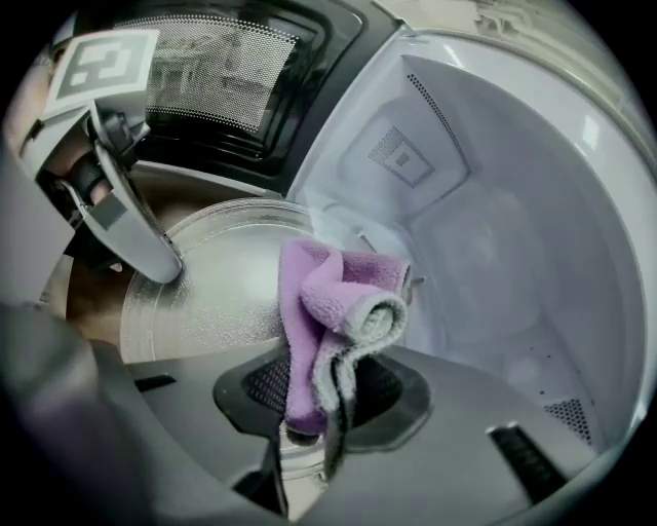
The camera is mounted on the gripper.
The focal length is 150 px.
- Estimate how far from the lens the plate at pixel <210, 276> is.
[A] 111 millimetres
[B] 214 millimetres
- A
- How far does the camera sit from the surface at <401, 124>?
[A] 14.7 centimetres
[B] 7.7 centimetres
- A
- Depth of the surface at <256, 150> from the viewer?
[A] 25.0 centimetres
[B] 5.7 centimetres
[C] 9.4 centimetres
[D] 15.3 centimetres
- D
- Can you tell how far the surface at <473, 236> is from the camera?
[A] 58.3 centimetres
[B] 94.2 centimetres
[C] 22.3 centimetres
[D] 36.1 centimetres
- C
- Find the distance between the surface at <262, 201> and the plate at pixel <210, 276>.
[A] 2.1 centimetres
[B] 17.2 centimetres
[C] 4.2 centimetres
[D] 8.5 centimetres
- D
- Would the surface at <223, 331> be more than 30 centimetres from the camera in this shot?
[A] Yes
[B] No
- B
